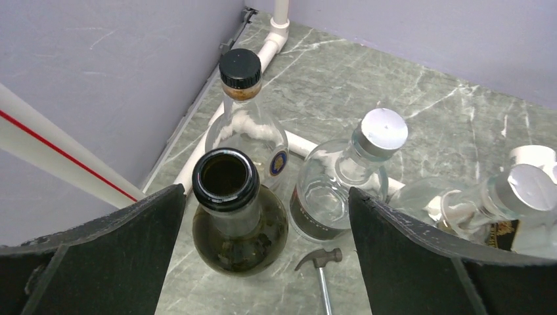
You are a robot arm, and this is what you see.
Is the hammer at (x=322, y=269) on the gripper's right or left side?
Right
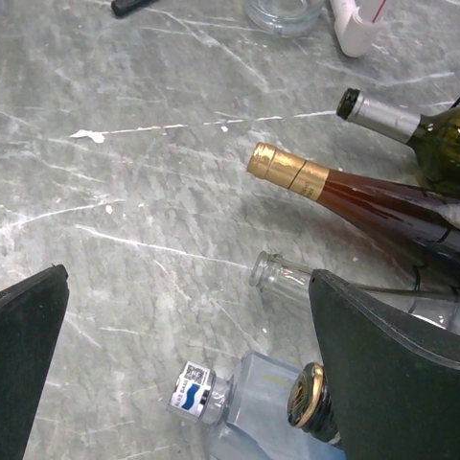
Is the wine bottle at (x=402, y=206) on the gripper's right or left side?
Right
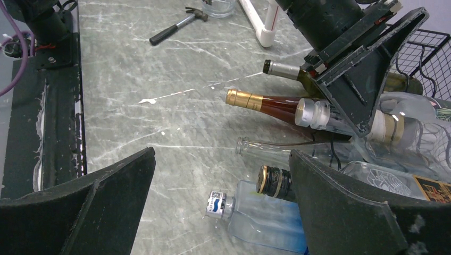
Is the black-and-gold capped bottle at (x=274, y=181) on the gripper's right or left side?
Right
